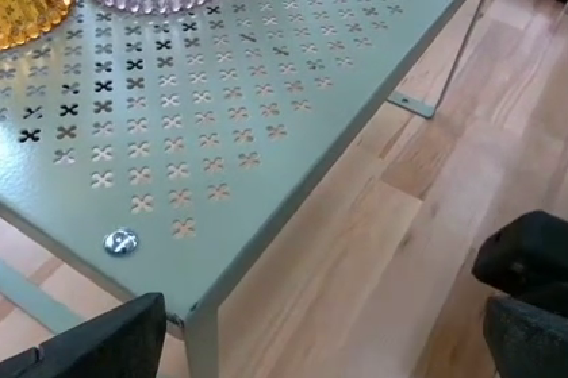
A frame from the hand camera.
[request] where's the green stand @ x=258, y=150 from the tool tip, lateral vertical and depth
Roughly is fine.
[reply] 2 centimeters to the left, 4 centimeters up and 5 centimeters forward
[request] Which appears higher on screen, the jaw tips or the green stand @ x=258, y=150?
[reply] the green stand @ x=258, y=150
